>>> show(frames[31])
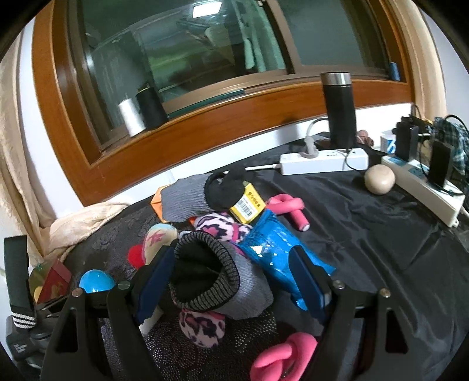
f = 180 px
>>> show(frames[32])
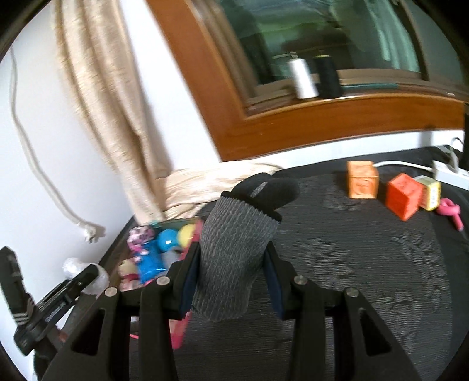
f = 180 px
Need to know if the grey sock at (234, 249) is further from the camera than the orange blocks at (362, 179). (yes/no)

No

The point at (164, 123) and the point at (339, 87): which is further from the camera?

The farther one is the point at (164, 123).

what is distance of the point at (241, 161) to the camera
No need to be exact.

The point at (241, 161) sits about 47 cm away.

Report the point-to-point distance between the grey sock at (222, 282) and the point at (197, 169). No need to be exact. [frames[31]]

Just about 40 cm.

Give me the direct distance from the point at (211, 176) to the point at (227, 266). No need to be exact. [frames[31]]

That's roughly 11 cm.

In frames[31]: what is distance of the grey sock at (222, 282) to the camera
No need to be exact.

The depth is 11 cm.

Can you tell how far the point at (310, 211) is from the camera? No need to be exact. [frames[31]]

24 cm or so.

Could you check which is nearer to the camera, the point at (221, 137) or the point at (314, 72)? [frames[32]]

Should be the point at (314, 72).

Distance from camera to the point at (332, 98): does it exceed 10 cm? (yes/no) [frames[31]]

Yes

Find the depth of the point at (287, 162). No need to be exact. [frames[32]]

Somewhere near 47 cm.

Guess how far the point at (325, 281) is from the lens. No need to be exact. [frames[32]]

Estimated at 20 cm.

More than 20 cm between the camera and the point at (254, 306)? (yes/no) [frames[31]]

No

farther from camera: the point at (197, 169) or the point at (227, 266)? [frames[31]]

the point at (197, 169)

